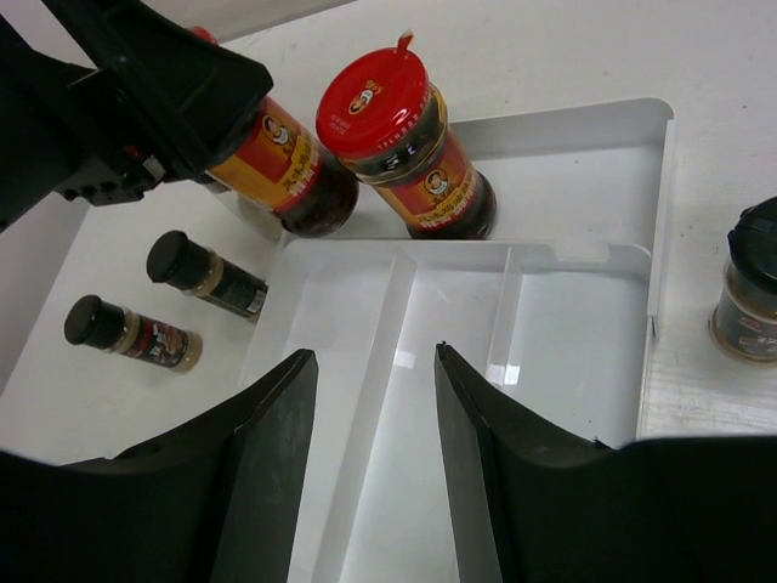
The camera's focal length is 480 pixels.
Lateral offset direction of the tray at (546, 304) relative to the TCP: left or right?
The tray at (546, 304)? right.
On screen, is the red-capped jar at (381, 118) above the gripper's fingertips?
Yes.
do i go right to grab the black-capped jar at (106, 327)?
No
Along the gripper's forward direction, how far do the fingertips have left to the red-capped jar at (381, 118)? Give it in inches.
Looks like 5.3 inches.
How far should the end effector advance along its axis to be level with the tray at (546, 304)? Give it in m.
Looks like 0.106 metres.
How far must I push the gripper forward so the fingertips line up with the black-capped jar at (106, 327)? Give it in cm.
I'd say 13.8 centimetres.
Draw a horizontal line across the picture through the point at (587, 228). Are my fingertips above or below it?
The fingertips appear below the point at (587, 228) in the picture.
